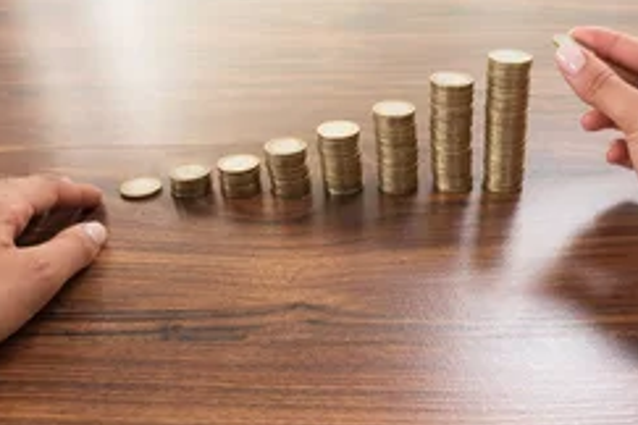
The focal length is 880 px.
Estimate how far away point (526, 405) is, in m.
0.403
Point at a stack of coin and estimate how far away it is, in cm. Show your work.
Pixel: (505, 119)
Edge pixels: (502, 190), (510, 51)
Size in pixels = sqrt((510 - 502)^2 + (190 - 51)^2) = 139 px
True size: about 8.7 cm
Distance from the camera = focal length * true size / size in pixels = 880 * 8.7 / 139 = 55.1 cm
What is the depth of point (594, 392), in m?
0.412
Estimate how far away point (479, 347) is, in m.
0.435
